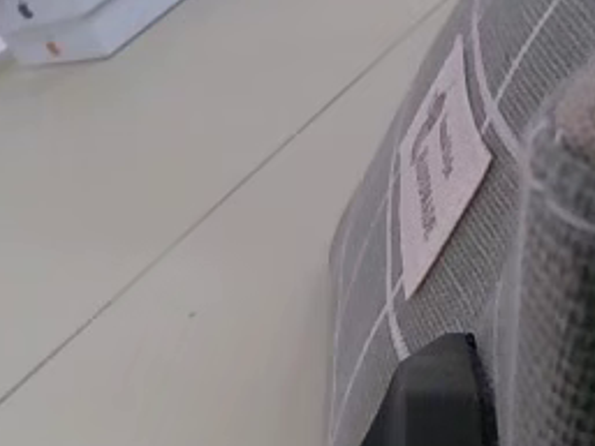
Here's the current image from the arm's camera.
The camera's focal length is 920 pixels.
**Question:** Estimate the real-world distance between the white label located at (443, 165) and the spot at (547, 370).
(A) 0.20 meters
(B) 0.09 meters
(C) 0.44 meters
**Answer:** (B) 0.09 meters

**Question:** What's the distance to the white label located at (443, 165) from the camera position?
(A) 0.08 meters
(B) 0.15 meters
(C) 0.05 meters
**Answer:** (B) 0.15 meters

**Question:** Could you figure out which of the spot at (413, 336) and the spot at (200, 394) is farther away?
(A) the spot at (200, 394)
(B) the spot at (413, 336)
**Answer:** (A) the spot at (200, 394)

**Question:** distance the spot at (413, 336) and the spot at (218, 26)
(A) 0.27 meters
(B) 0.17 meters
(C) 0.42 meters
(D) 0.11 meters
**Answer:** (C) 0.42 meters

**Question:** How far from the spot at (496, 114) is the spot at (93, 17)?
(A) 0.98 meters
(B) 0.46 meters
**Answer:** (B) 0.46 meters

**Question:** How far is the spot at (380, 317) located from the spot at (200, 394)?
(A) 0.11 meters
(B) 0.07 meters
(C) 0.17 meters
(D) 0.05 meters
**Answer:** (A) 0.11 meters

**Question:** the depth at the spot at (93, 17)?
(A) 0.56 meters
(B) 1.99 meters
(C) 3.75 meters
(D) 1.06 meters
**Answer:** (A) 0.56 meters

